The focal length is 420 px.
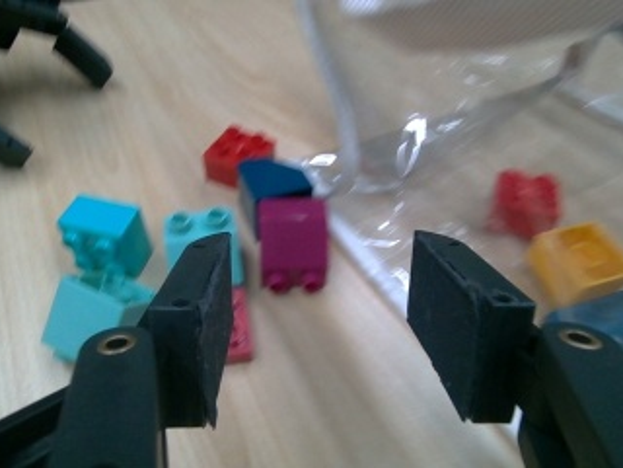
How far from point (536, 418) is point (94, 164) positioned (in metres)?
0.258

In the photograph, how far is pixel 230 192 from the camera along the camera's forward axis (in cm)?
24.4

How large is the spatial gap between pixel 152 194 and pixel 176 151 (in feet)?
0.131

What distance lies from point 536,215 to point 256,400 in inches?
6.46

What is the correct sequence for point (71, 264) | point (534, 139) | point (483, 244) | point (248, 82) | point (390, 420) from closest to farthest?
point (390, 420) → point (71, 264) → point (483, 244) → point (534, 139) → point (248, 82)

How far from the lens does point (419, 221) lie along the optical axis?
0.238m

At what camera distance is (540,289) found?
0.214 metres

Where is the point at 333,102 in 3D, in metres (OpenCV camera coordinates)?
(0.010, -0.059, 0.190)

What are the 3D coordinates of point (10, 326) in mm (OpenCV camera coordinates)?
(-133, 41, 178)

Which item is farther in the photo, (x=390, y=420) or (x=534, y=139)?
(x=534, y=139)

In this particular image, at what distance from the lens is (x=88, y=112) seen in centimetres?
28.6

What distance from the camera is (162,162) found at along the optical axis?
0.256 m

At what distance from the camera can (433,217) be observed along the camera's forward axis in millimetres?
242

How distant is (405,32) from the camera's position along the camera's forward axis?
5.75 inches

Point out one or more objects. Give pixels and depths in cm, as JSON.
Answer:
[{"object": "red brick", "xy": [526, 205], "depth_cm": 22.3}, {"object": "yellow-orange brick", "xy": [579, 260], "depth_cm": 20.5}]

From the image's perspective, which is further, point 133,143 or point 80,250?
point 133,143

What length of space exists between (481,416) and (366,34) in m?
0.137

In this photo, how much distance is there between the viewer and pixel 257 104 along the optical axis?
30.5 centimetres
